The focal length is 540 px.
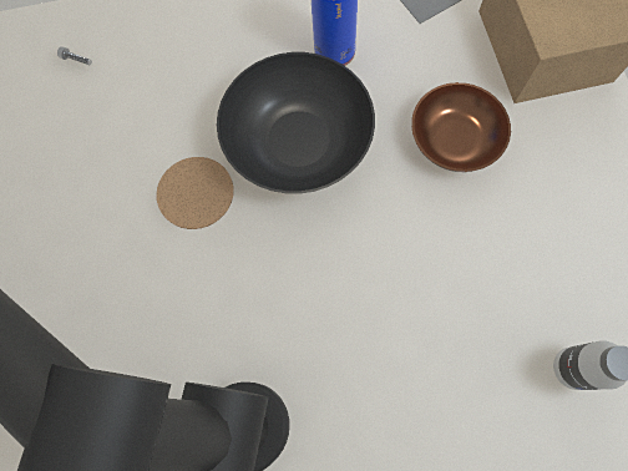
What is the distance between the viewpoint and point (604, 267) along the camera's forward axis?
1.959 feet

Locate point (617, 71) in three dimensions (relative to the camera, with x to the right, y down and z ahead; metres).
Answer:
(0.371, -0.200, 0.635)

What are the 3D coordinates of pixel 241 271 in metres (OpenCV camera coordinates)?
(-0.083, 0.040, 0.615)

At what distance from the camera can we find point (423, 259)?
1.999ft

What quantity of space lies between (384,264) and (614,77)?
37.8cm

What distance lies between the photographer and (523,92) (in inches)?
25.04

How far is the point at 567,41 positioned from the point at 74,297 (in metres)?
0.619

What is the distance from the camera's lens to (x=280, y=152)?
0.650 meters

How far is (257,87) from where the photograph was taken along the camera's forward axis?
65.0 cm

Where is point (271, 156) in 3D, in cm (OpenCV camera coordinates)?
(-5.2, -9.6, 64.9)

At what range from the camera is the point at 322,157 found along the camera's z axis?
2.119ft

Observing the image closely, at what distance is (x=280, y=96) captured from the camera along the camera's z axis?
0.663 metres

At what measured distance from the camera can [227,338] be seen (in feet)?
1.951

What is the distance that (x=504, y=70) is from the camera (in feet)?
2.183
